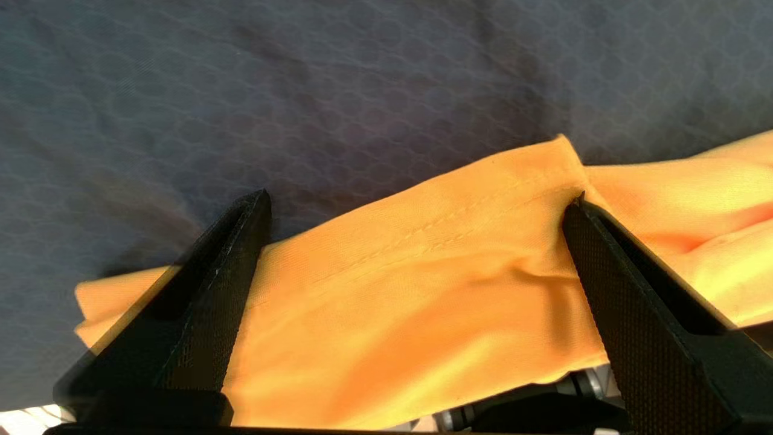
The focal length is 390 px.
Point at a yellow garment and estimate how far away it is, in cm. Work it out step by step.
Position in the image: (417, 312)
Edge pixels: (471, 165), (531, 381)
Span in pixels = √((531 − 471)² + (381 − 165)²) = 224 px
Physical span ≈ 7.5 cm
Distance from the camera = focal length × physical span ÷ span in pixels = 390 × 7.5 ÷ 224 = 13.1 cm
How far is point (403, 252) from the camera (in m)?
0.122
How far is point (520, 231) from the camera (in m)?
0.122
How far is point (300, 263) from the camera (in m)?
0.124
